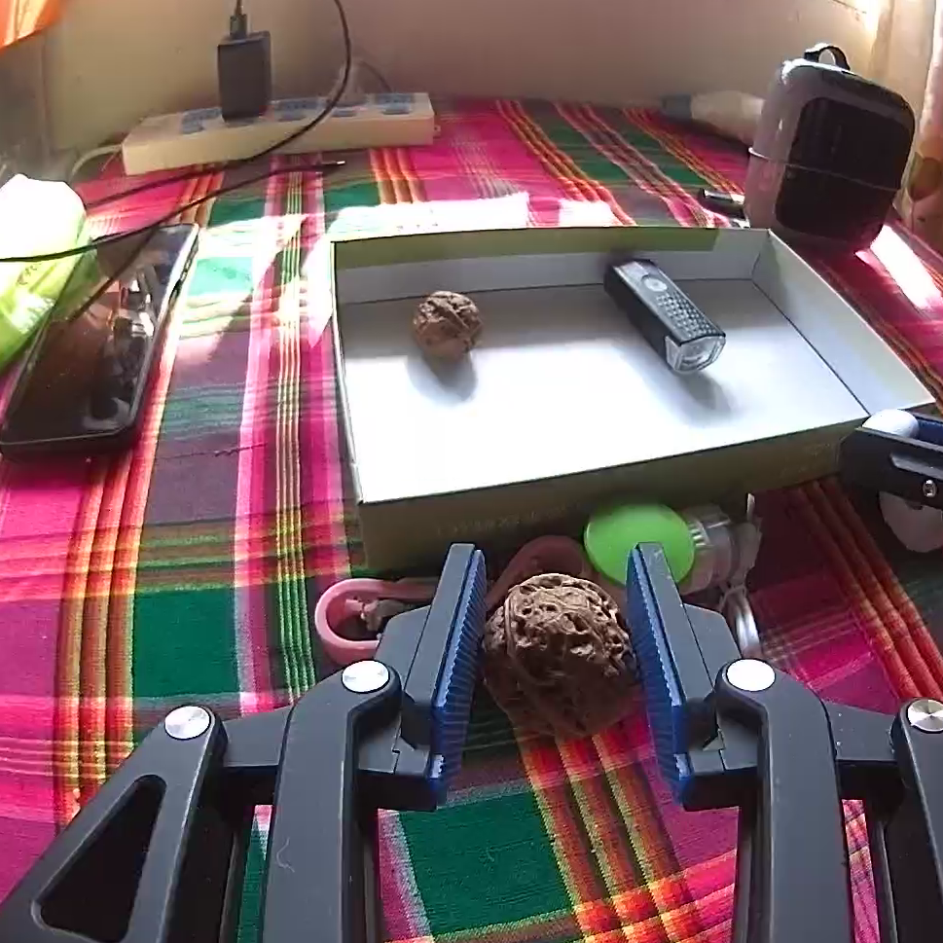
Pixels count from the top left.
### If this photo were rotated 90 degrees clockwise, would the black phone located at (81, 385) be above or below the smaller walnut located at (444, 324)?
above

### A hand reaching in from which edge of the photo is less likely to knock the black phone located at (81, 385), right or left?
right

